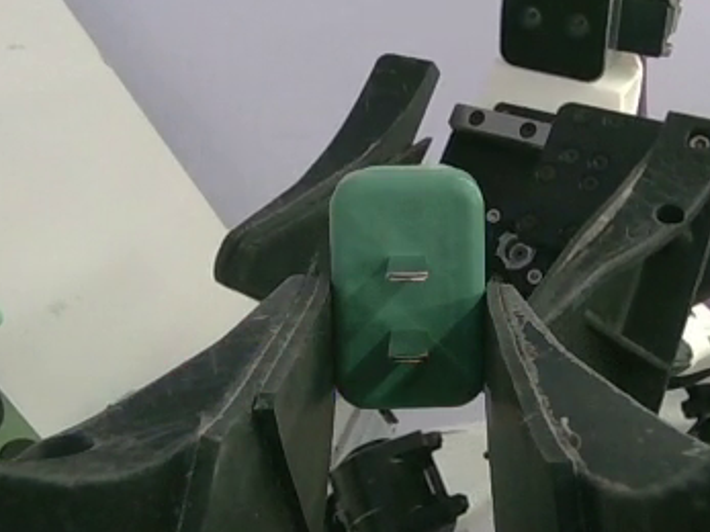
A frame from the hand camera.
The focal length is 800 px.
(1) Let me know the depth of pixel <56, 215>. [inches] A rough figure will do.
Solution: The depth is 25 inches.
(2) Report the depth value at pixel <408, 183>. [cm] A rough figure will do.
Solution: Its depth is about 14 centimetres.
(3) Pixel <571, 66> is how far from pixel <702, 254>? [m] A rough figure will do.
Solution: Straight line: 0.09 metres.
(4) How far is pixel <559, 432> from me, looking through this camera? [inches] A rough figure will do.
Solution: 3 inches or so.
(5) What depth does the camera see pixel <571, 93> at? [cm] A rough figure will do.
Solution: Roughly 28 centimetres from the viewpoint.
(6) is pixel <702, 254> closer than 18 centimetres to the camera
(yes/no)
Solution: No.
